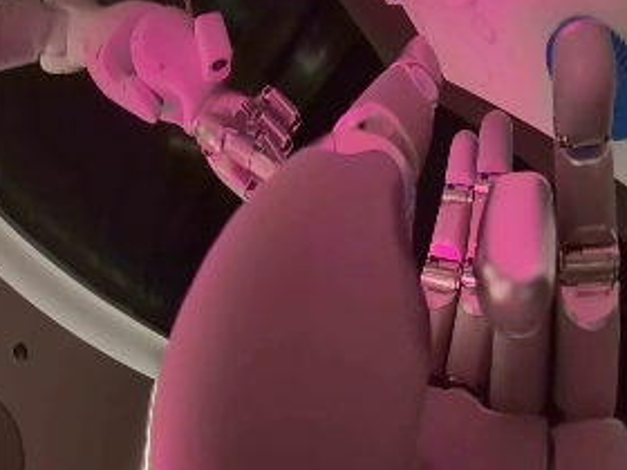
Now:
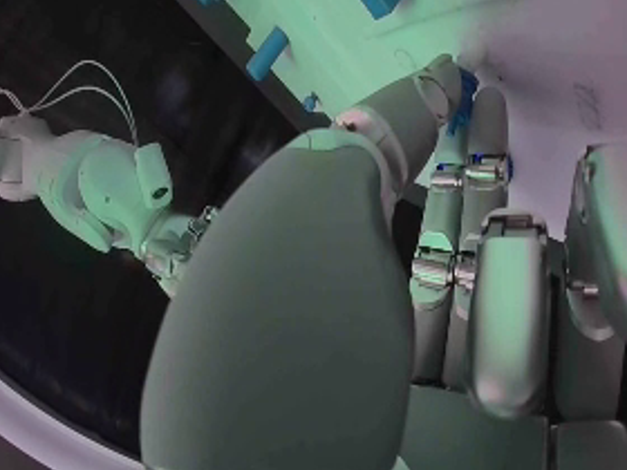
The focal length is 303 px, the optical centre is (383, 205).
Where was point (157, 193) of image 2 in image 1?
[216, 65]
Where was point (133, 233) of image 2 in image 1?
[185, 106]
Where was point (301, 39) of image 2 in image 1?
out of view
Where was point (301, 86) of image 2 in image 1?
out of view
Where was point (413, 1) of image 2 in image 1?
out of view
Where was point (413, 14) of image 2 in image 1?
out of view
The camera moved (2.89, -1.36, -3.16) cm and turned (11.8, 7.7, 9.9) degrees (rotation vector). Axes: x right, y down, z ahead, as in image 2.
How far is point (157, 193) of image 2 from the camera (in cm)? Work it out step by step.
In image 1: (216, 65)
Lens distortion: too large to triangulate
Depth by eye ≈ 29.3 cm
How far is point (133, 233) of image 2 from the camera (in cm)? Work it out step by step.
In image 1: (185, 106)
Lens distortion: too large to triangulate
Depth by eye ≈ 28.9 cm
